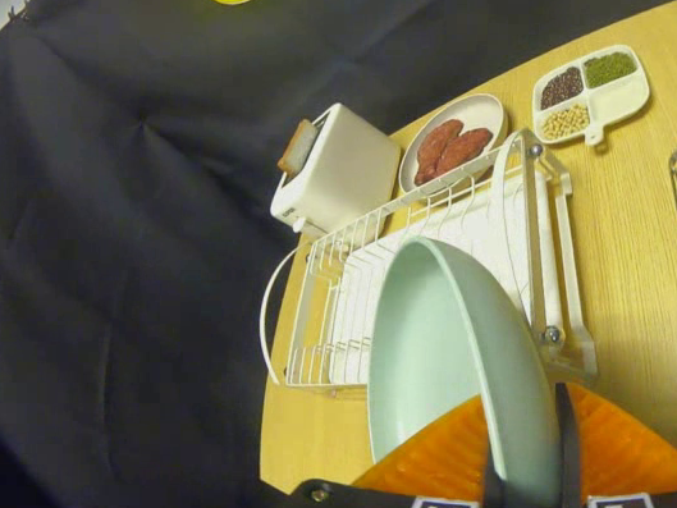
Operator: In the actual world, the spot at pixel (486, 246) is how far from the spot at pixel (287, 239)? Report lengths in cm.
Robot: 85.6 cm.
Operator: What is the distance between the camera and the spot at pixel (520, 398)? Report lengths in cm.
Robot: 9.7 cm.
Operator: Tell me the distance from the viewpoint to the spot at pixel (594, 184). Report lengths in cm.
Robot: 35.7 cm.
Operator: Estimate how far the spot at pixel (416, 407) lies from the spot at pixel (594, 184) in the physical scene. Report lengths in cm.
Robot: 30.8 cm.
